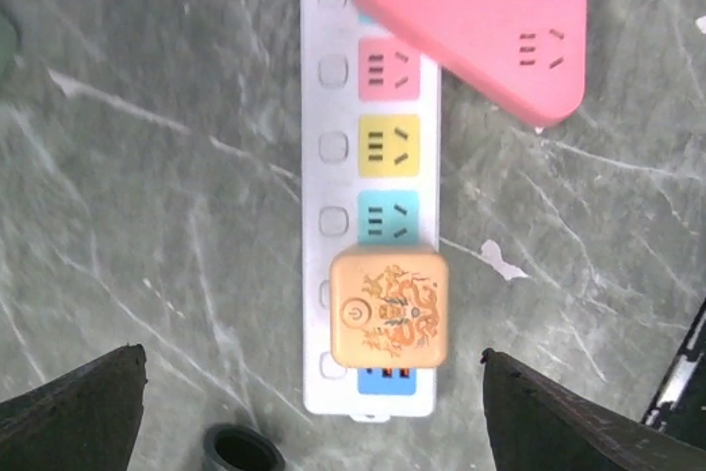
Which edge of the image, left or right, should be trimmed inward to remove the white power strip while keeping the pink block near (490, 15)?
Left.
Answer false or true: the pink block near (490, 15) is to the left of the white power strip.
False.
